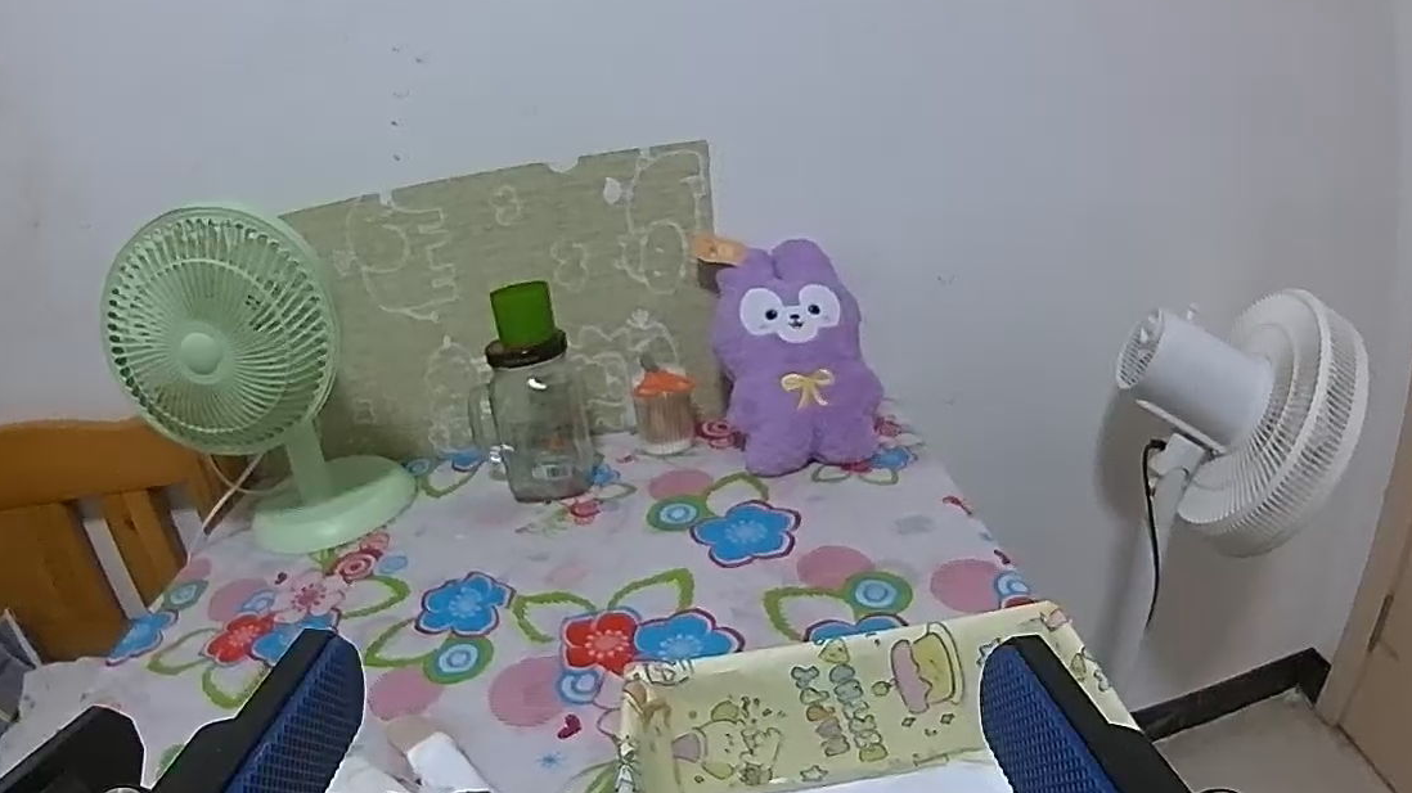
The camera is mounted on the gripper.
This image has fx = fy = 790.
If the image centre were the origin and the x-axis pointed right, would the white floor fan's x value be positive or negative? positive
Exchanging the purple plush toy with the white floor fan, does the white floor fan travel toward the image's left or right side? left
